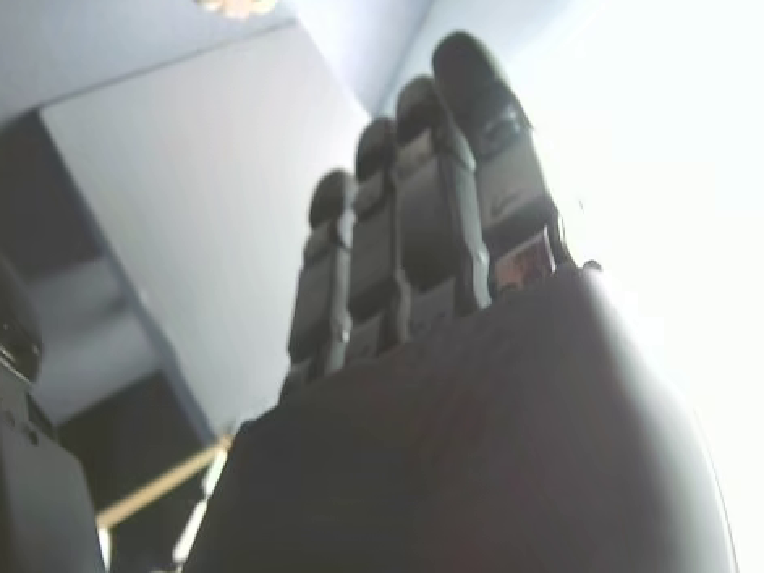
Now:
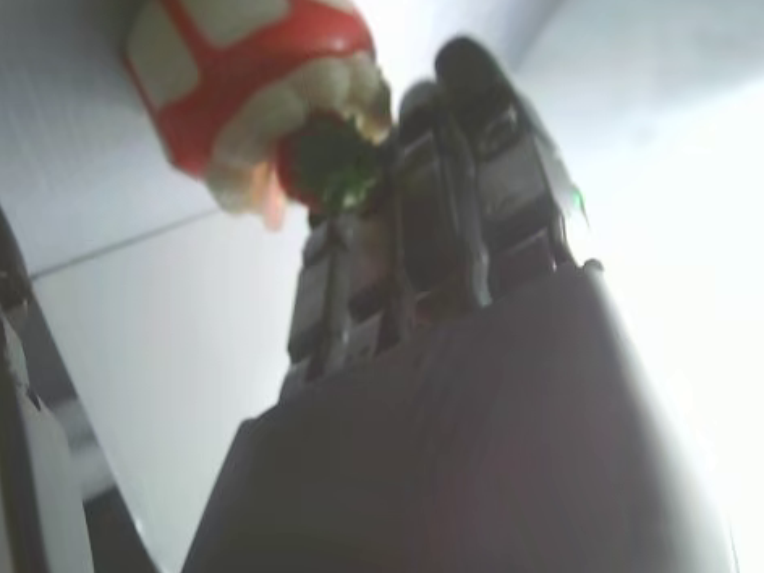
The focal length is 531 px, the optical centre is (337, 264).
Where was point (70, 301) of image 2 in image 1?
[72, 126]
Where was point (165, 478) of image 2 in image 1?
[163, 260]
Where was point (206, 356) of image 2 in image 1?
[192, 172]
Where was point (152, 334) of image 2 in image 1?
[145, 153]
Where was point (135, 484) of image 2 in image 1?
[137, 265]
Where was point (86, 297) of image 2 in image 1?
[86, 122]
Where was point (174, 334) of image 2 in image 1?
[163, 153]
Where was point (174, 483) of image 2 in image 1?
[170, 264]
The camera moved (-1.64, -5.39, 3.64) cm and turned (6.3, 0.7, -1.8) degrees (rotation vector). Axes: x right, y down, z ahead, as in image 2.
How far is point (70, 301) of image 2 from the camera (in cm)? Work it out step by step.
In image 1: (72, 126)
Lens distortion: small
Without the rotation = (72, 126) rotated by (-6.3, -0.7, 1.8) degrees = (74, 178)
Parallax in y = 178 - 301 = -123 px
Pixels from centre = 178 - 264 = -86 px
Depth = (focal length * move down - pixels from centre * move ahead) / parallax = (531 * (-5.39) - (-86) * 3.64) / (-123) = (-2862.09 - (-313.04)) / (-123) = -2549.05 / (-123) = 20.7 cm
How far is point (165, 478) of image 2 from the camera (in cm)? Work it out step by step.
In image 1: (163, 260)
Lens distortion: small
Without the rotation = (163, 260) rotated by (-6.3, -0.7, 1.8) degrees = (154, 313)
Parallax in y = 313 - 478 = -165 px
Pixels from centre = 313 - 264 = 49 px
Depth = (focal length * move down - pixels from centre * move ahead) / parallax = (531 * (-5.39) - 49 * 3.64) / (-165) = (-2862.09 - 178.36) / (-165) = -3040.45 / (-165) = 18.4 cm
